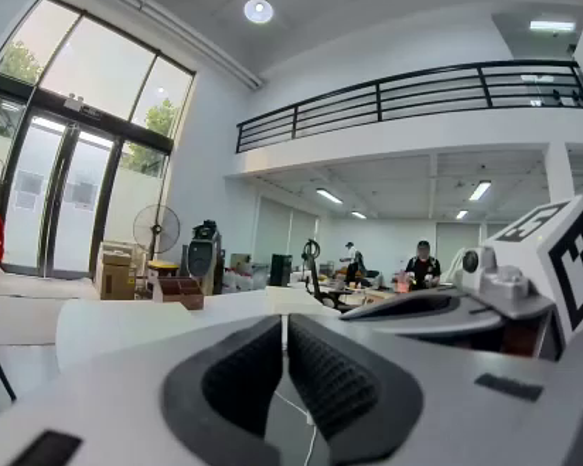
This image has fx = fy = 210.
Query: Of the surface at <385, 183> and the surface at <263, 235>, which sits deeper in the scene? Reply in plain English.
Result: Between the surface at <263, 235> and the surface at <385, 183>, the one that lies farther from the camera is the surface at <263, 235>.
Query: Which is nearer to the camera, would you say: the surface at <147, 152> or the surface at <372, 152>? Reply in plain English.
Result: Of the surface at <147, 152> and the surface at <372, 152>, the camera is closer to the surface at <372, 152>.
Query: If I'm looking through this camera, how far away is the surface at <132, 166>, in meters? Reply in plain English.
Result: Looking through the camera, the surface at <132, 166> is about 2.99 m away.
Query: Need depth of the surface at <119, 237> from the camera. Give it in meters. Reply in plain English.
Result: The surface at <119, 237> is at a depth of 2.93 m.
Query: Depth estimate for the surface at <336, 64>, please. Give it in meters. Reply in plain English.
Result: The estimated depth of the surface at <336, 64> from the camera is 3.15 m.
Query: How much is the distance from the surface at <372, 152> to the surface at <132, 166>, in meters? Reply in plain English.
Result: From the surface at <372, 152> to the surface at <132, 166> it is 3.83 m.
